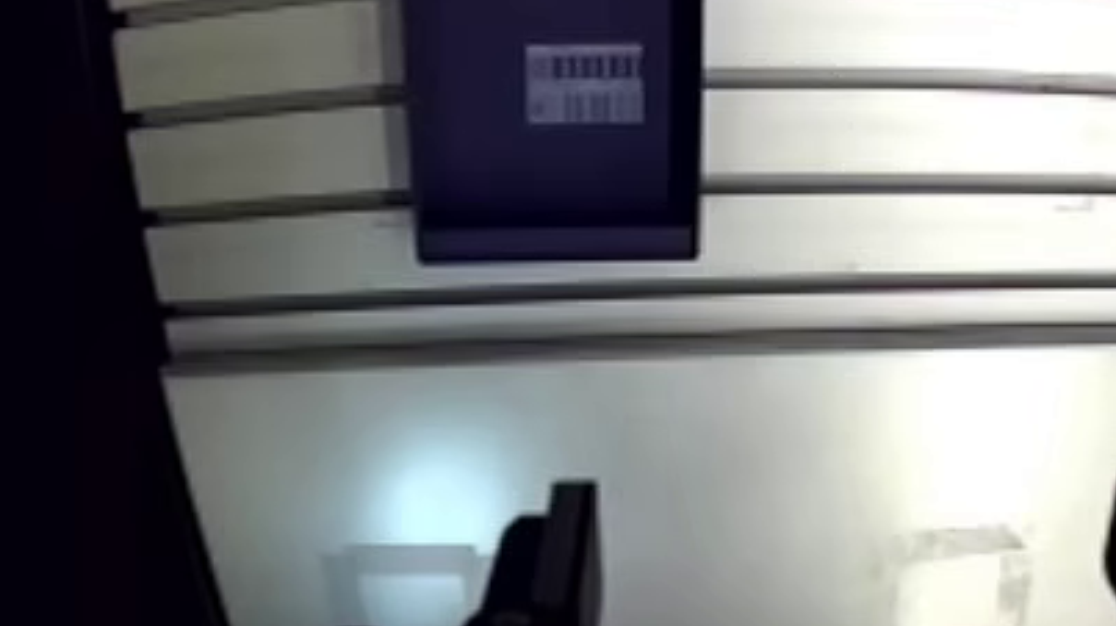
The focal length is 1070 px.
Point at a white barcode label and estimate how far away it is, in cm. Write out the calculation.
Location: (585, 92)
Edge pixels: (527, 84), (643, 84)
Size in pixels = 643 − 527 = 116 px
Physical size ≈ 5.1 cm
Depth = focal length × physical size / size in pixels = 1070 × 5.1 / 116 = 47.0 cm
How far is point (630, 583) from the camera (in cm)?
57.0
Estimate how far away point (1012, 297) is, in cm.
51.4
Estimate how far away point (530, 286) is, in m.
0.503
